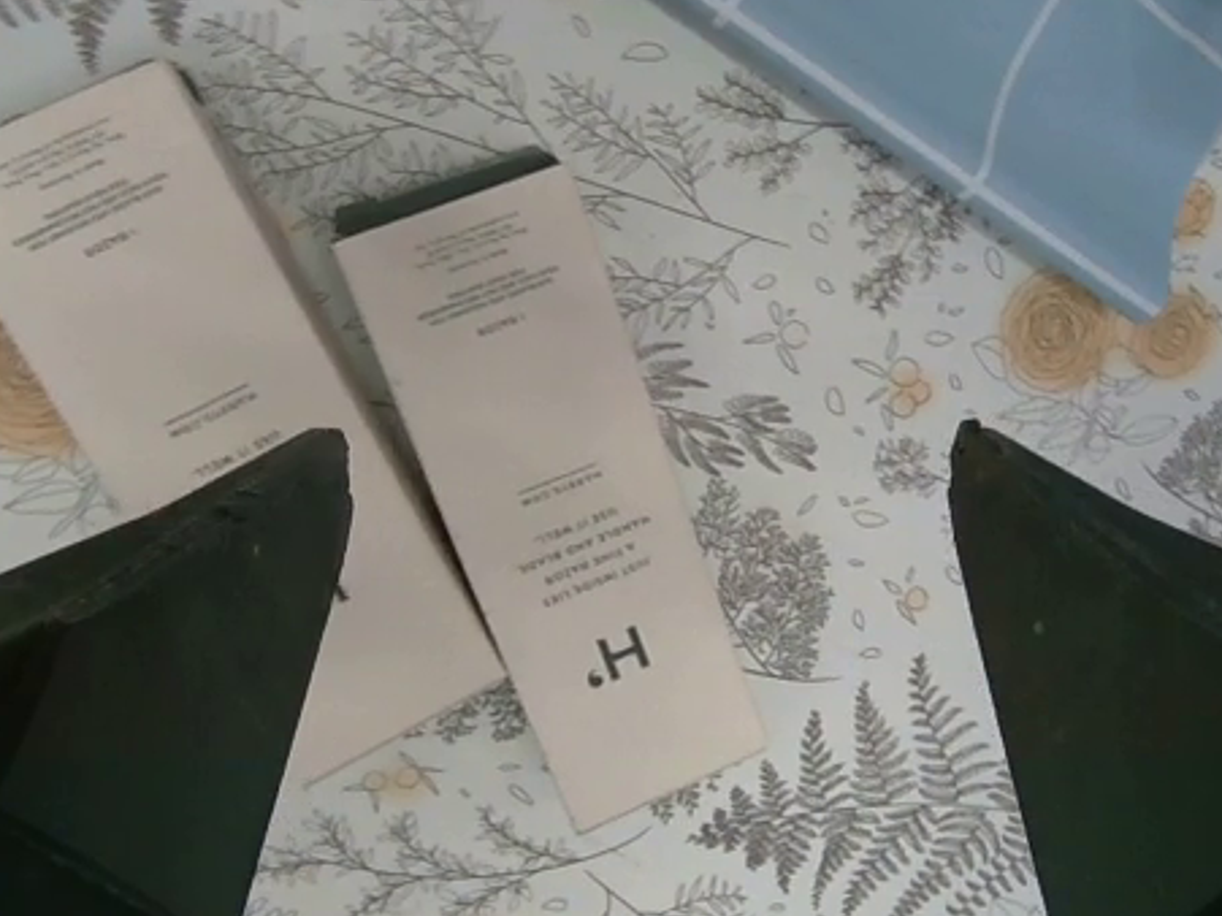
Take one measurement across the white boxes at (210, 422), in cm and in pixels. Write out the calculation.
Actual span ≈ 5.8 cm
Edge pixels: (107, 487), (336, 344)
Apparent span = √((336 − 107)² + (487 − 344)²) = 270 px
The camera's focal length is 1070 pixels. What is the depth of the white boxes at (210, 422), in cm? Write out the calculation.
Distance from the camera = focal length × actual span / apparent span = 1070 × 5.8 / 270 = 23.0 cm
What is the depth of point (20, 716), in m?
0.072
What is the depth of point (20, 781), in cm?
7.3
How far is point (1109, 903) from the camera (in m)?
0.097
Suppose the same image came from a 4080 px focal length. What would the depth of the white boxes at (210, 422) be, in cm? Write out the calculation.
Distance from the camera = focal length × actual span / apparent span = 4080 × 5.8 / 270 = 87.6 cm
